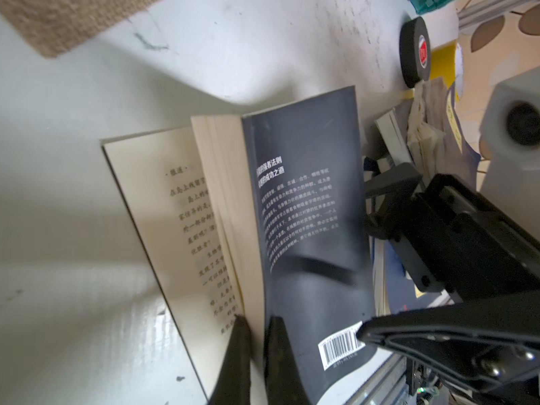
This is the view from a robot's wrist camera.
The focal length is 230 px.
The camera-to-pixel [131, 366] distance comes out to 101 millimetres.
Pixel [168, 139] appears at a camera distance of 107 millimetres.
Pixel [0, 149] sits 70 millimetres from the camera.
